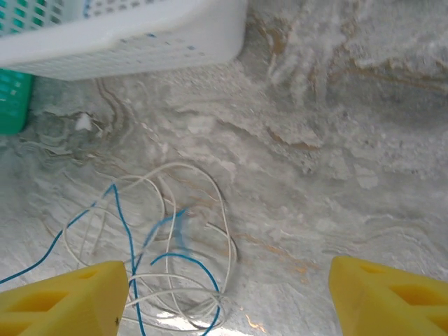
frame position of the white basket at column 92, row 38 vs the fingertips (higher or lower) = higher
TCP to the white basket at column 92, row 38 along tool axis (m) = 0.070
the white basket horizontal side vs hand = left
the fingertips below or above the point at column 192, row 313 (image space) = above
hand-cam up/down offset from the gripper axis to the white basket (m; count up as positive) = 0.073
